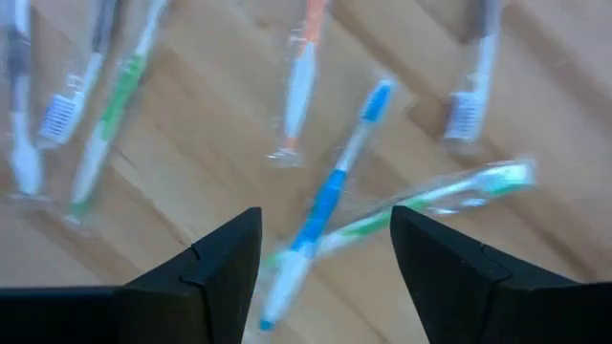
(1) In the camera image, the blue toothbrush at (329, 195) is present on which side of the green toothbrush at (431, 195): right or left?
Solution: left
(2) From the camera's view, which way should the blue toothbrush at (329, 195) be slid if it is meant to get closer to the green toothbrush at (431, 195) sideways: left or right?
Solution: right
